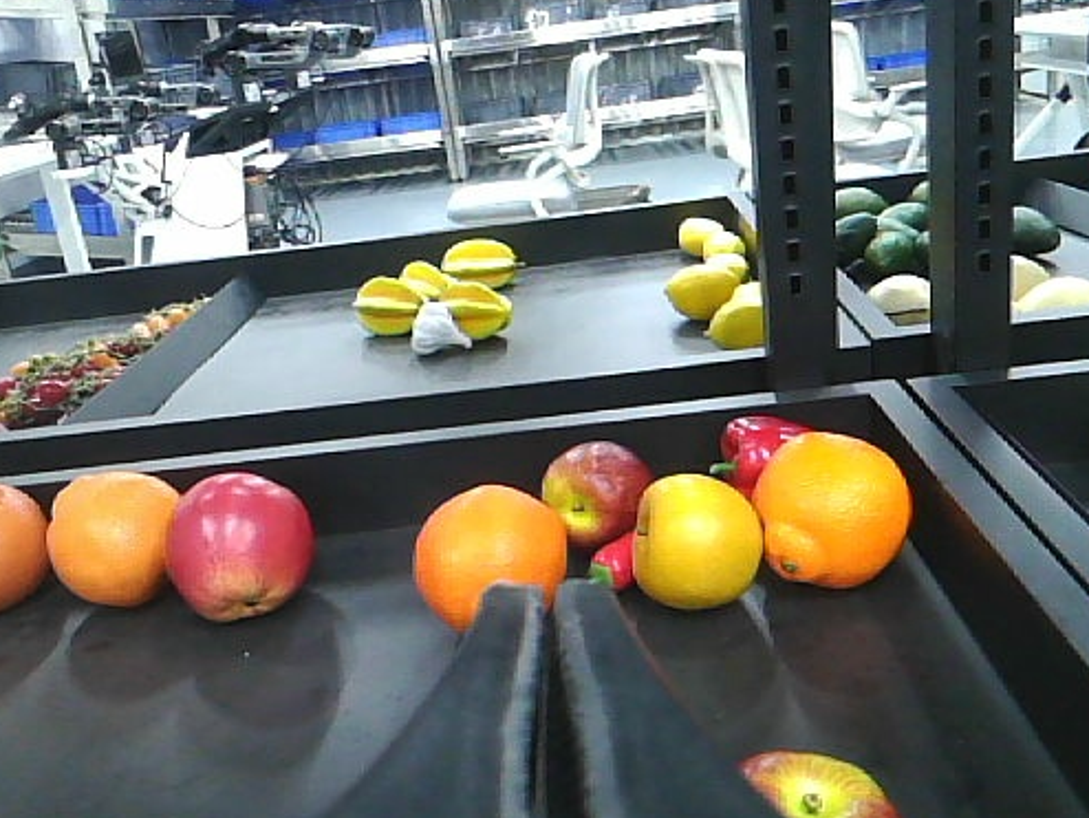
Comparing the red pepper located at <752, 437> with the yellow apple located at <697, 536>, the object at greater depth is the red pepper.
The yellow apple located at <697, 536> has a width of 77 millimetres.
The photo places the red apple located at <840, 814> at a depth of 392 millimetres.
